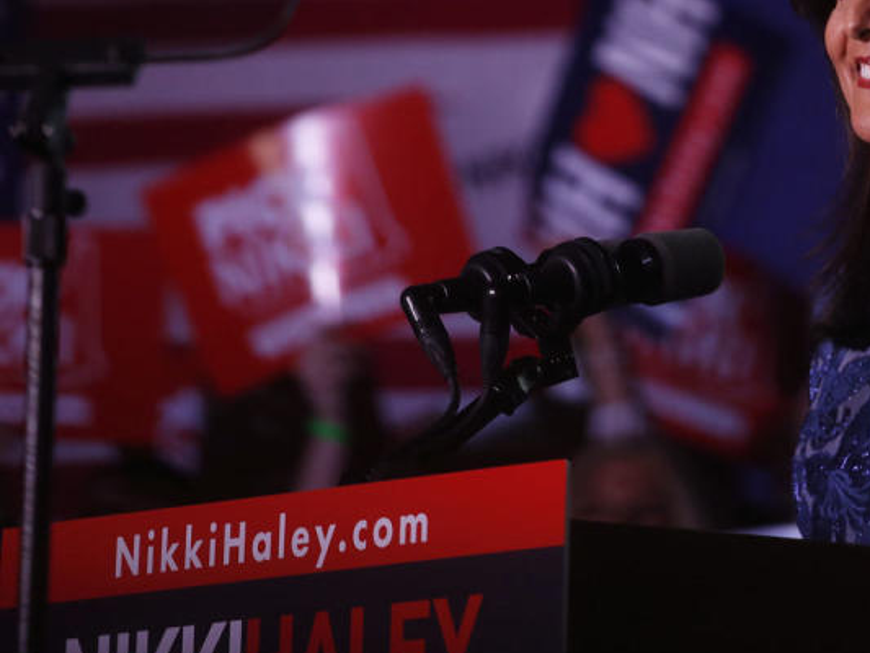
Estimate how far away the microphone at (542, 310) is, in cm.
662.6
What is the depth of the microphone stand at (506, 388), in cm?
653.3
